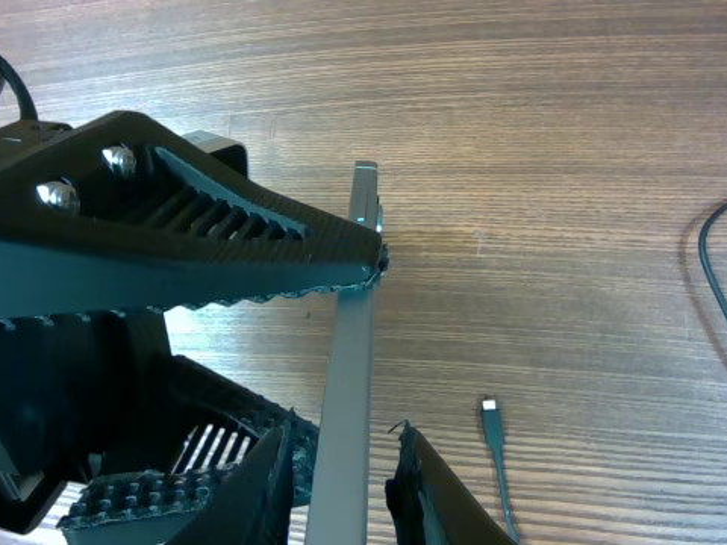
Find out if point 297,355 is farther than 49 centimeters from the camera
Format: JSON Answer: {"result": false}
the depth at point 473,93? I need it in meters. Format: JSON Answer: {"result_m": 0.360}
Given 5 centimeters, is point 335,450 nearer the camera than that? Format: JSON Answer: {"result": false}
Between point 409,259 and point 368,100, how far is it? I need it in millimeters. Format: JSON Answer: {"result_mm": 124}
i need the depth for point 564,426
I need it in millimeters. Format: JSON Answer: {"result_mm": 330}
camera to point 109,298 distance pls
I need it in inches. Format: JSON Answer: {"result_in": 3.6}
